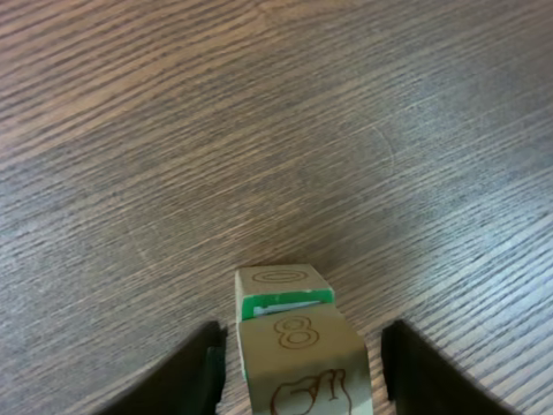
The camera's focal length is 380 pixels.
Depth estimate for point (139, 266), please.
Approximately 5.5 in.
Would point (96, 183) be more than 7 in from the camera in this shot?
No
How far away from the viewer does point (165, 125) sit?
It's roughly 5.3 in from the lens.
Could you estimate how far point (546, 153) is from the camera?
Depth: 6.4 in.
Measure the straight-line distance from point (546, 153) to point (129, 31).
About 7.1 in apart.
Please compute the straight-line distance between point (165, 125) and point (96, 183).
Looks like 1.2 in.
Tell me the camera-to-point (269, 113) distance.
Roughly 5.5 in from the viewpoint.
